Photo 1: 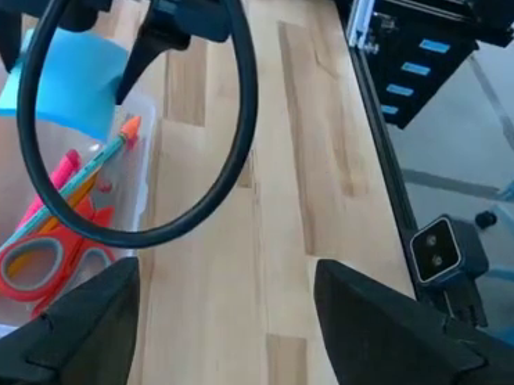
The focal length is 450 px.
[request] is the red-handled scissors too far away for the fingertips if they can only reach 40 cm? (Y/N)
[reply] N
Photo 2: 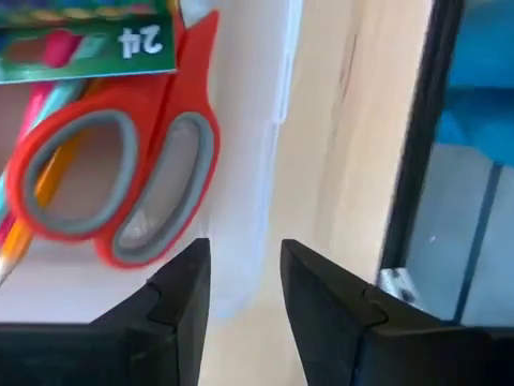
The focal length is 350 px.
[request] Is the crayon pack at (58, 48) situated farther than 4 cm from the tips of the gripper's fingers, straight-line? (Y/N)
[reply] Y
